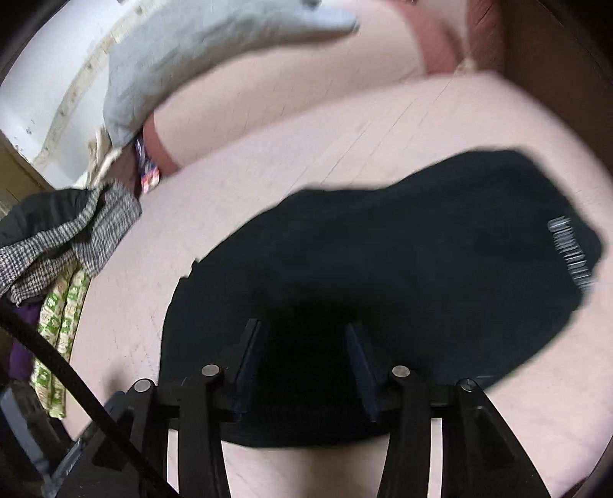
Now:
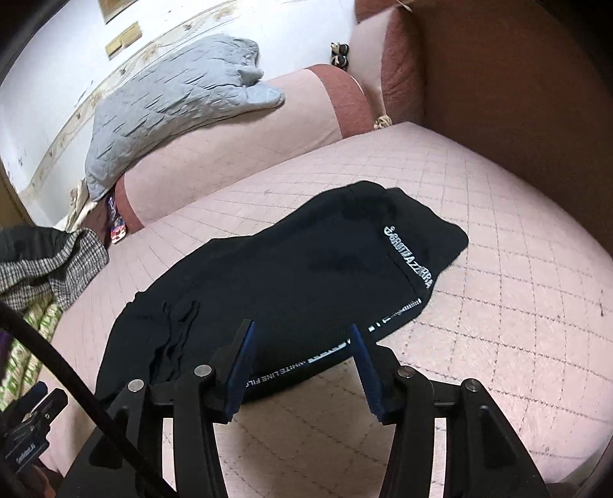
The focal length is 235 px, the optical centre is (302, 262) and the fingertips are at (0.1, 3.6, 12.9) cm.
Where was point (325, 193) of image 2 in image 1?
[476, 153]
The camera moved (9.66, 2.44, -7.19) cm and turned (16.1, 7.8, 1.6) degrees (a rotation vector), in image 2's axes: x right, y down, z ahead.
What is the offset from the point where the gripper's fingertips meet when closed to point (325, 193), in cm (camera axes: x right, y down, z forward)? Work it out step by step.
Match in image 1: (476, 153)
Lens distortion: too large to triangulate
Depth ≈ 24.1 cm
Right of the camera ≈ 2.4 cm
Down from the camera ≈ -7.4 cm
From the fingertips = (right, down, depth) − fingertips = (2.4, -7.4, 24.1) − (0.1, 3.6, 12.9) = (2.3, -11.0, 11.2) cm
Is that point where the fingertips would close? no
